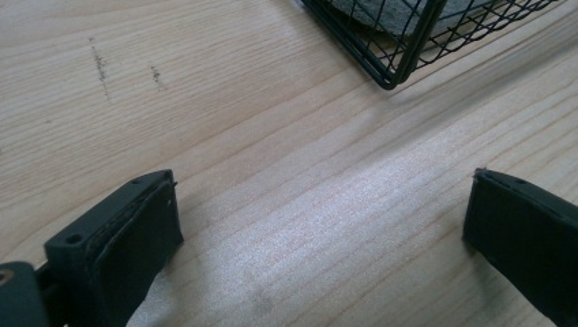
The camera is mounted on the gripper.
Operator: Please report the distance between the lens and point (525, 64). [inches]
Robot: about 5.1 inches
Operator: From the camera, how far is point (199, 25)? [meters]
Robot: about 0.141 meters
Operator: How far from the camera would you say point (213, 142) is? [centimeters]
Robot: about 11.2 centimeters
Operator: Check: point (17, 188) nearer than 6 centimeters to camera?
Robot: no
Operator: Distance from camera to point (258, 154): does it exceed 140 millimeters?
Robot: no
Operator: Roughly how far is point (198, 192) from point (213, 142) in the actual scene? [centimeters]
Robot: about 2.0 centimeters
